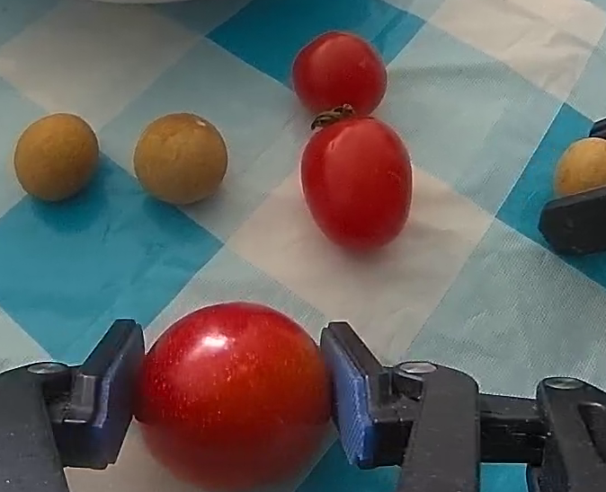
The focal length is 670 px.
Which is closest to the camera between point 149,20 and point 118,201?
Point 118,201
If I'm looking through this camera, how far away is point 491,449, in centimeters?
About 10.3 cm
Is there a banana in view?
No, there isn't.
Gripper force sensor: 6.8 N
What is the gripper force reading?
6.8 N
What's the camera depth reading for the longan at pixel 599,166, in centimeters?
About 17.6 cm
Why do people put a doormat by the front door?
It lets people wipe dirt and water off their shoes before they walk inside.
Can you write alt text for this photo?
A robot gripper closes around a shiny red fruit on a checked cloth, with more small round fruit nearby.
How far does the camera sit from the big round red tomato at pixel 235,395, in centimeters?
About 12.1 cm
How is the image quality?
The picture is fairly clear and evenly lit, with a slightly grainy, over-sharpened look.
